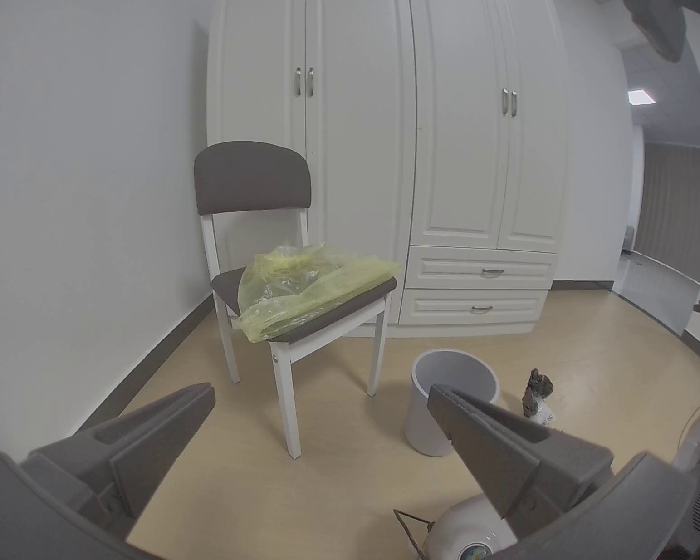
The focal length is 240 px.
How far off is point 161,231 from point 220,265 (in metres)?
0.30

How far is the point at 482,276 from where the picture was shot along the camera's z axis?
97.2cm

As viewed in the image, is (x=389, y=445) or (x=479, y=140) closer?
(x=389, y=445)

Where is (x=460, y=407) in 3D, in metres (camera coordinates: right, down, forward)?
(0.040, 0.045, 0.075)

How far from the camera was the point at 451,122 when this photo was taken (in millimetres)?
739

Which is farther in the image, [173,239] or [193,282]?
[193,282]

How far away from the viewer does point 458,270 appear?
0.96 metres

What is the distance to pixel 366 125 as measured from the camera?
740mm

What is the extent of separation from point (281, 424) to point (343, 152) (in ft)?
3.05

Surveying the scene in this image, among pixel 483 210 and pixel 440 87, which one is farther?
pixel 483 210

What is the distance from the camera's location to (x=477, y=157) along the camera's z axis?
2.591ft

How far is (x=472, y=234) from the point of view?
90.7 cm

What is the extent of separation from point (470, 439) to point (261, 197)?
71.3 cm

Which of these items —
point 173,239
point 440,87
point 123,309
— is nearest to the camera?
point 123,309

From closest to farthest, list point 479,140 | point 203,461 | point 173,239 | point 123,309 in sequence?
point 203,461 → point 123,309 → point 479,140 → point 173,239

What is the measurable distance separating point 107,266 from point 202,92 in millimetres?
1040

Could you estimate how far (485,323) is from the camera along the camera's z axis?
42.43 inches

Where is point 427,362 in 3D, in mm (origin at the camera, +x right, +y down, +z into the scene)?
(222, 233, 641)

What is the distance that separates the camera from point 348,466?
53.1 cm

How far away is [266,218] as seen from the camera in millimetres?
856

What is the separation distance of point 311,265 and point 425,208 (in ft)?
1.74

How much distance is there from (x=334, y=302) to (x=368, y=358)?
0.60 metres

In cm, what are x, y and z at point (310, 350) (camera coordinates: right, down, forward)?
(-7.7, 14.1, 45.6)
